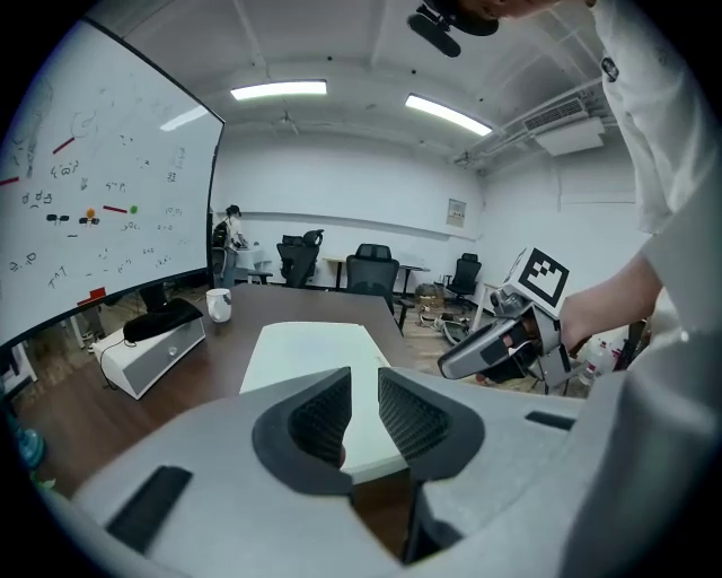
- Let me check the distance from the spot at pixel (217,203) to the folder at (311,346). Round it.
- roughly 4.1m
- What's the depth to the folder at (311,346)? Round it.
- roughly 0.3m
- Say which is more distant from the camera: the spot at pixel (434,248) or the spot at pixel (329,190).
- the spot at pixel (434,248)
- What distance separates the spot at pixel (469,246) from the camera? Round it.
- roughly 3.4m
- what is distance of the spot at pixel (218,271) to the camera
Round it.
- roughly 2.1m
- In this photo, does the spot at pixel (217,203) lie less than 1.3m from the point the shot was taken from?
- no
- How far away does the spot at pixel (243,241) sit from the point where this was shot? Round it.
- roughly 2.5m
